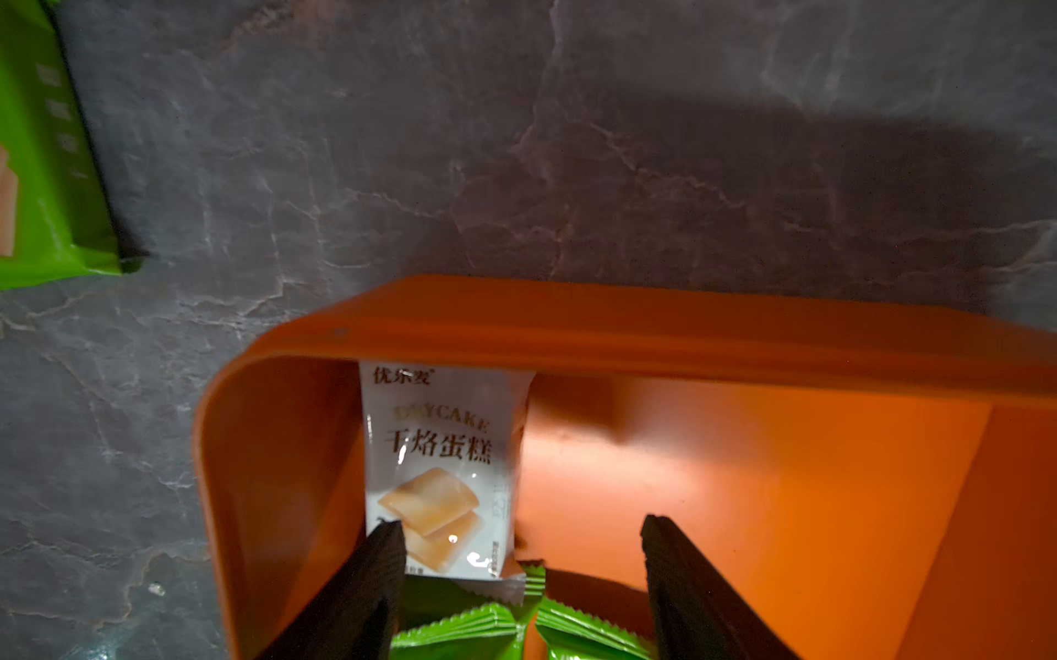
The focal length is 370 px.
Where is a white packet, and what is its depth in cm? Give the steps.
Pixel: (442, 416)
Edges: (365, 466), (516, 476)
Apparent size = sqrt((516 - 365)^2 + (476 - 466)^2) = 151 px
Physical size: about 4.3 cm
Distance from the camera = focal length * physical size / apparent size = 370 * 4.3 / 151 = 10.5 cm
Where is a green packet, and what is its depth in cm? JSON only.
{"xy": [578, 636], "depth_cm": 12.2}
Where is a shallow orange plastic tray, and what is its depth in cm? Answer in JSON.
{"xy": [838, 438], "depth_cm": 11.2}
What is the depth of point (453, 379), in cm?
9.9
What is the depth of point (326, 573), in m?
0.102
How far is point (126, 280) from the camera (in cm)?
12.1
